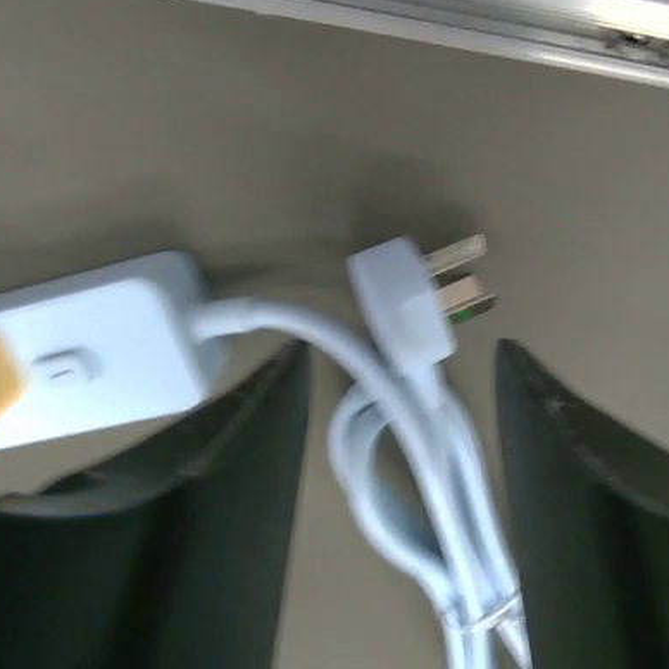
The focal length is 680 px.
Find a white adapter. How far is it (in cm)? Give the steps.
Pixel: (106, 350)
Edge pixels: (28, 288), (67, 435)
Span in pixels = √((67 - 28)² + (435 - 288)²) = 152 px
Physical span ≈ 4.6 cm
Depth = focal length · physical span / span in pixels = 680 · 4.6 / 152 = 20.6 cm
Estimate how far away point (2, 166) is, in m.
0.207
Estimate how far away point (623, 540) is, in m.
0.061
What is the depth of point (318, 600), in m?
0.261
